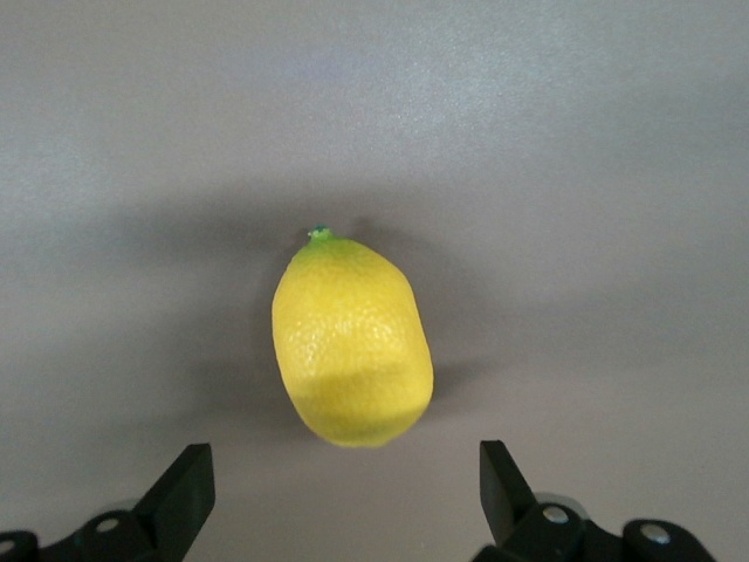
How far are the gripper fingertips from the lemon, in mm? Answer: Roughly 40 millimetres.
